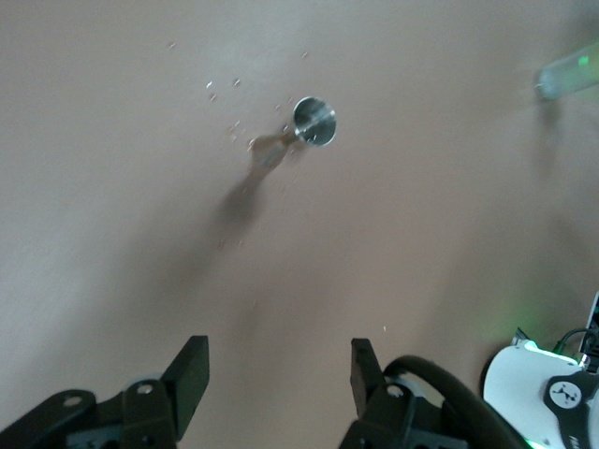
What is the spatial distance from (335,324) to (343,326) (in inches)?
0.56

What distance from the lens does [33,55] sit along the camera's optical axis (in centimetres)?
34.3

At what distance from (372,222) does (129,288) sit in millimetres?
322

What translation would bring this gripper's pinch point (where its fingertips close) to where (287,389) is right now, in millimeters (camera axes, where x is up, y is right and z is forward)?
(-135, -8, 279)

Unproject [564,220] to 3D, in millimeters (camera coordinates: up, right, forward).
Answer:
(17, 553, 758)

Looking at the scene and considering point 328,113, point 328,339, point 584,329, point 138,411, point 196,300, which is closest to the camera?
point 138,411

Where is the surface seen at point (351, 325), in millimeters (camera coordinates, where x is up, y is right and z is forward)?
(-132, 67, 493)

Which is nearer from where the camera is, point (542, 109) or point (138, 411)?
point (138, 411)

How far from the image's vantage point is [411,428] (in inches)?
4.04

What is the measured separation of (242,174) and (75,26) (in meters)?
0.22

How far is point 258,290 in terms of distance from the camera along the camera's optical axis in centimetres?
43.4

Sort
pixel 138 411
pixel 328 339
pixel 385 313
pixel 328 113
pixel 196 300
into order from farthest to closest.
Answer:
pixel 385 313 → pixel 328 339 → pixel 196 300 → pixel 328 113 → pixel 138 411

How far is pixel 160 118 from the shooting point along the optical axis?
39.4 centimetres

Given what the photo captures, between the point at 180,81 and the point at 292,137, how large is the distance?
0.15 m

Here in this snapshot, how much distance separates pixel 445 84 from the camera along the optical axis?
615 mm

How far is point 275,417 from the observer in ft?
1.42

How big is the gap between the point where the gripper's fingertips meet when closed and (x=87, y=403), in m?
0.08

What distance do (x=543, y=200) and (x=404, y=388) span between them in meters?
0.77

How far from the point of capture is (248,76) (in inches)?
17.55

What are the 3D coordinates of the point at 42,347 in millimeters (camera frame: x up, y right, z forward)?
(-110, -240, 332)

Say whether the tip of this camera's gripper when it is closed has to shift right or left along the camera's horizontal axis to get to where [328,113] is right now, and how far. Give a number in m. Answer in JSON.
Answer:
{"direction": "right", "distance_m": 0.036}

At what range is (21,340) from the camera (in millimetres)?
326

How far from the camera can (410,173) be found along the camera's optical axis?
1.843ft

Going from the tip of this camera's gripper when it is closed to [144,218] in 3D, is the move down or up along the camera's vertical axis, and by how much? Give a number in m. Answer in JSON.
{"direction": "up", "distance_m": 0.073}

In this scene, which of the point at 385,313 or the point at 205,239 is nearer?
the point at 205,239

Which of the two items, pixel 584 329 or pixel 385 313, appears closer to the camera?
pixel 385 313

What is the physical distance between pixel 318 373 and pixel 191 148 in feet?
1.04
